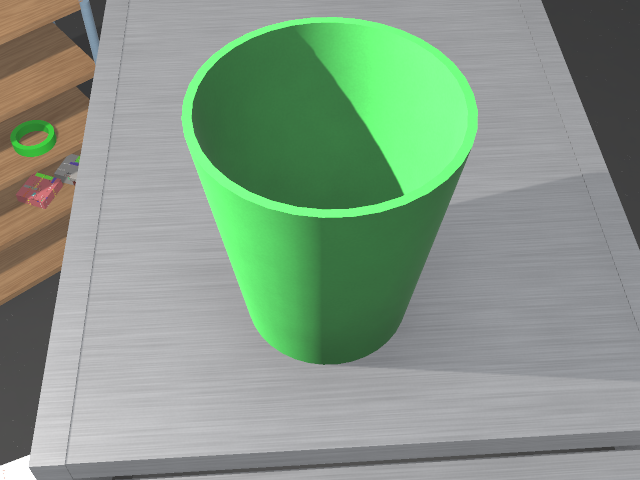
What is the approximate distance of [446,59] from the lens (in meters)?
0.27

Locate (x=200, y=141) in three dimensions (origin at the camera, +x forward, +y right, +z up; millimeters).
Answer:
(257, -37, 31)

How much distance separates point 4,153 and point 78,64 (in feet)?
0.93

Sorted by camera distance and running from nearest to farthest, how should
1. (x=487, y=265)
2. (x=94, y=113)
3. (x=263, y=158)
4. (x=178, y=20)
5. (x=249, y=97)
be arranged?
(x=249, y=97)
(x=263, y=158)
(x=487, y=265)
(x=94, y=113)
(x=178, y=20)

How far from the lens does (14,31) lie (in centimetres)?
165.8

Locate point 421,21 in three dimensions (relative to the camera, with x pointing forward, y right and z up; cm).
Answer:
(44.3, 5.4, 11.7)

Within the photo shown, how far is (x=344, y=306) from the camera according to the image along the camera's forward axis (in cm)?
26.9

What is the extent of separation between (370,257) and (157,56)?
22.7 centimetres

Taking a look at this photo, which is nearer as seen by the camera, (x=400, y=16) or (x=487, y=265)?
(x=487, y=265)

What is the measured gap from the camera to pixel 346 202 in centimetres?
33.1

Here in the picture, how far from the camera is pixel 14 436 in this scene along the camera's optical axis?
1.88 meters

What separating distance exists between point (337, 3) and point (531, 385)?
246 millimetres

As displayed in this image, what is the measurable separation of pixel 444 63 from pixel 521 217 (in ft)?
0.37

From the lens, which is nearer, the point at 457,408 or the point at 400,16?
the point at 457,408

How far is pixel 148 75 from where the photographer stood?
0.41 meters

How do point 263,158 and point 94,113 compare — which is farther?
point 94,113

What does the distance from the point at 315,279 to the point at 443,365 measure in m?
0.08

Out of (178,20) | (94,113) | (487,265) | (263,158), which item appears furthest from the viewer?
(178,20)

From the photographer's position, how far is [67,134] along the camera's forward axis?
1975mm

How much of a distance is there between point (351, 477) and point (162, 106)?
20.2 cm

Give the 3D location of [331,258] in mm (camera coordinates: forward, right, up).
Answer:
(242, 3, -5)

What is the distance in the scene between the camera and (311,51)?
28.5 cm

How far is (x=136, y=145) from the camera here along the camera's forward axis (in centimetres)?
38.3
